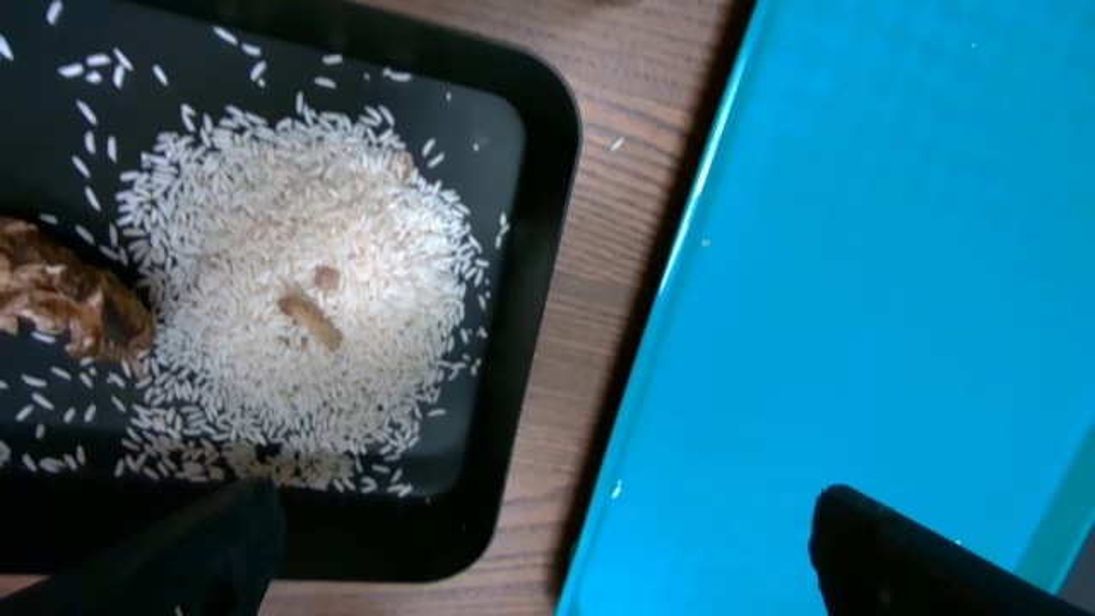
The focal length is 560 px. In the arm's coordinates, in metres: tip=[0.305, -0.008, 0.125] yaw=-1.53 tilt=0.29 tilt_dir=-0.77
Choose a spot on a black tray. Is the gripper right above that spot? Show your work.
Black tray: pixel (515, 171)
Going straight down, the gripper lands at: (475, 311)
Offset right in the picture ≈ 0.016 m
Offset up in the picture ≈ 0.053 m
Picture right, in the arm's axes = (cos(yaw), sin(yaw)) = (cos(-1.53), sin(-1.53)) = (0.041, -0.999)
Picture up, in the arm's axes = (-sin(yaw), cos(yaw)) = (0.999, 0.041)
Move = offset right × picture right + offset up × picture up = 0.016 × (0.041, -0.999) + 0.053 × (0.999, 0.041) = (0.054, -0.014) m
Goal = tip + move = (0.305, -0.008) + (0.054, -0.014) = (0.359, -0.022) m
Distance to move = √(0.054² + (-0.014)²) = 0.056 m
Lined up (within 0.02 m)? 0.056 ≥ 0.02, so no
